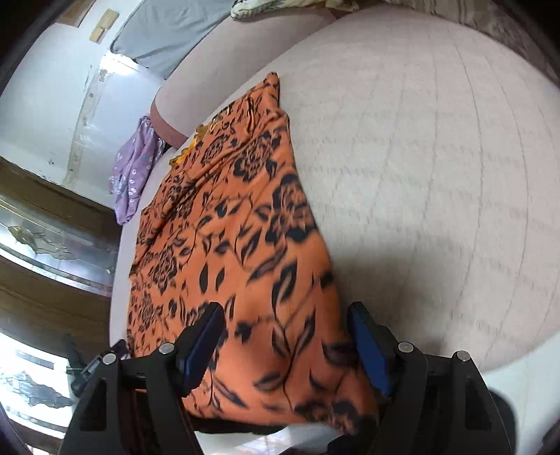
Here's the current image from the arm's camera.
(1) Say the depth of point (339, 338). Give it in centimetres. A rough figure will do. Just the number.
Solution: 11
(2) How much more remote from the camera is point (264, 144) than point (422, 286) (centimetres)? A rough figure will do. Just the number.
Solution: 14
(3) Work out how far point (138, 298) is from the camera's viewpoint. Give it in centimetres. A rough figure will do. Just the number.
Solution: 35
(4) I want to know how far point (327, 113) is from the camera. Give it in centimetres. A rough figure will do. Just the number.
Solution: 19
(5) If I'm looking through this camera, how far away is point (186, 232) (centimetres)? A rough figure will do. Just the number.
Solution: 26
